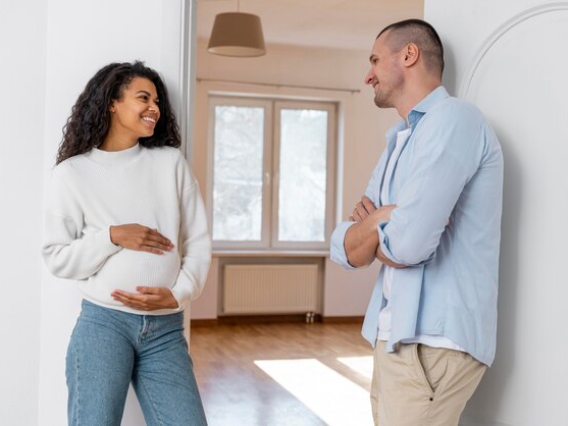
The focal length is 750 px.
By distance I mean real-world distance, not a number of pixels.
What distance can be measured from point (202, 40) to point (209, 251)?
5571mm

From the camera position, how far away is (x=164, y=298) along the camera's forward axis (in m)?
2.09

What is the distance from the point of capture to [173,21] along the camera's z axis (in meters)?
2.51

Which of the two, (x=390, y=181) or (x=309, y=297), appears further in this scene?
(x=309, y=297)

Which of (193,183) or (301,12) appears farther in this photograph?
(301,12)

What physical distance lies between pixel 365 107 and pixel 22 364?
19.8ft

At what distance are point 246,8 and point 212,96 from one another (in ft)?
6.18

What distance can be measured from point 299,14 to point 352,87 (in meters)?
1.88

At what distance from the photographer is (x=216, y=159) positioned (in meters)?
7.82

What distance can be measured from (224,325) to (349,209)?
1.81 meters

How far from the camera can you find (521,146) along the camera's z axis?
61.8 inches

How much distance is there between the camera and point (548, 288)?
4.92 feet

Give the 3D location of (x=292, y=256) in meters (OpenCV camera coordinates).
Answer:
(0.09, 0.46, 7.89)

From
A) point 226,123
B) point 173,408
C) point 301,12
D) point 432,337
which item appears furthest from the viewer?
point 226,123

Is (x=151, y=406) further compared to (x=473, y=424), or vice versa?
(x=151, y=406)

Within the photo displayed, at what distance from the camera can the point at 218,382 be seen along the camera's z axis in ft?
17.1

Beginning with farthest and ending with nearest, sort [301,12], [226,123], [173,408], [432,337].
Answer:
[226,123] → [301,12] → [173,408] → [432,337]

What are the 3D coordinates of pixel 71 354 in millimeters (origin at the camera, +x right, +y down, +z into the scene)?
(-577, 384, 2055)

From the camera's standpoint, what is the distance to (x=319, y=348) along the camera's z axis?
657 centimetres

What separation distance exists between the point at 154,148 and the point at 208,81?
5.42 meters

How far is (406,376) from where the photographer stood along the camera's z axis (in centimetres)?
157

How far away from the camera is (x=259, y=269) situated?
778cm

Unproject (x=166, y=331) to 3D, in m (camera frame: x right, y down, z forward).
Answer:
(-0.34, 0.34, 2.15)
